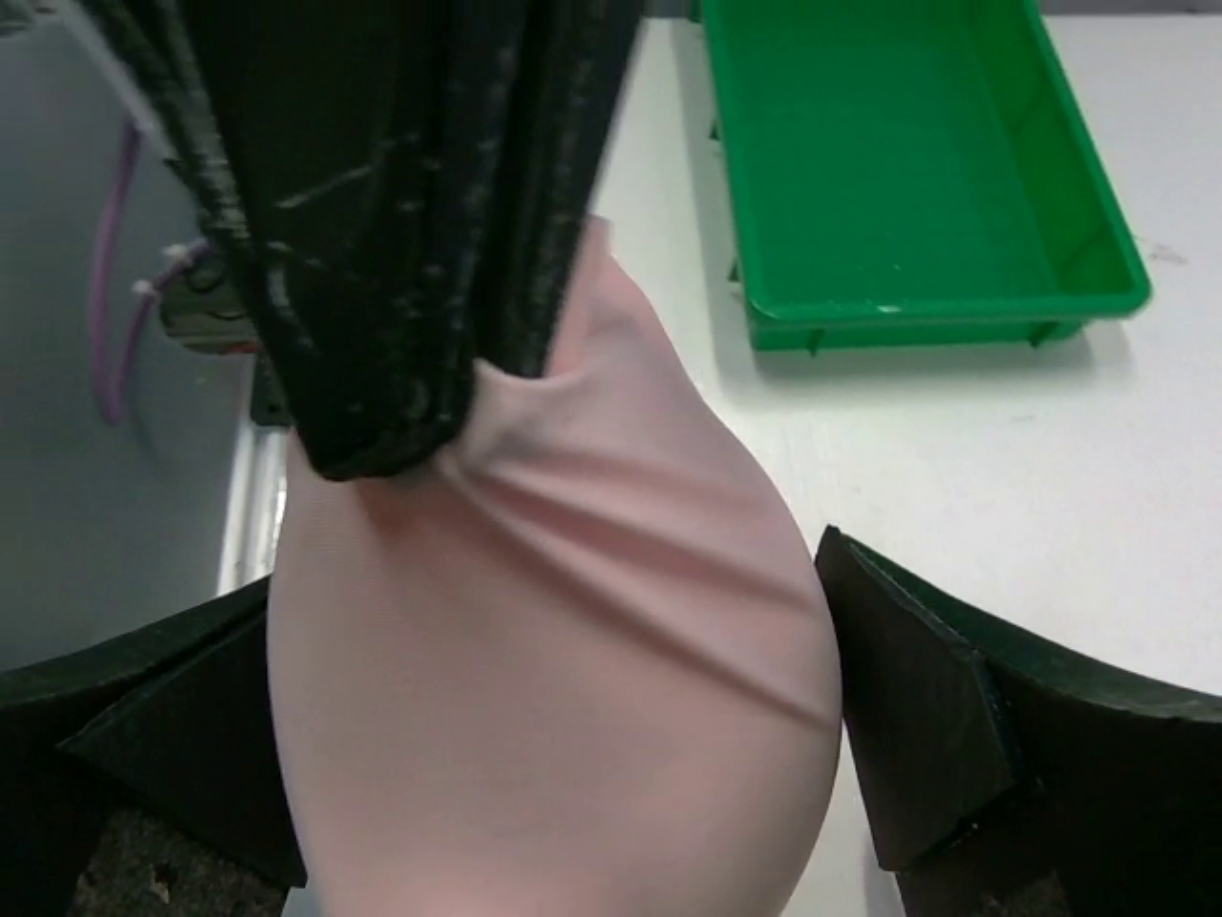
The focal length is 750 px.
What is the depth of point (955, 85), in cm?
58.4
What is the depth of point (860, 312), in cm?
42.7
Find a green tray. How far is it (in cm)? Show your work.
Position in the image: (923, 195)
Edges: (728, 176), (1100, 164)
Size in the image = √((1100 - 728)² + (176 - 164)²) = 372 px
Physical size ≈ 24.4 cm
Distance = focal length × physical size / size in the image = 750 × 24.4 / 372 = 49.2 cm
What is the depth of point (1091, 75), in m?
0.599
